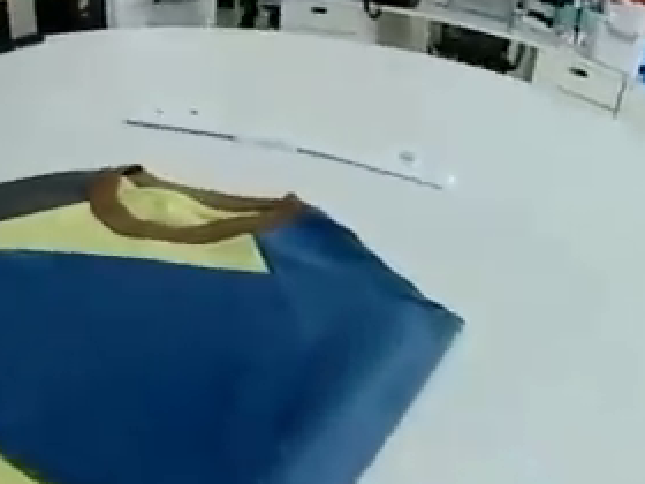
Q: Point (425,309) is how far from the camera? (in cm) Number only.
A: 21.9
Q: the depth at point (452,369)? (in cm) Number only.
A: 19.6
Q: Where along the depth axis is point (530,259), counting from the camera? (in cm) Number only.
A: 27.9
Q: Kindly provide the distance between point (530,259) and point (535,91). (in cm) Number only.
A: 56.2
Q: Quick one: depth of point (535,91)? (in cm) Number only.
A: 72.2
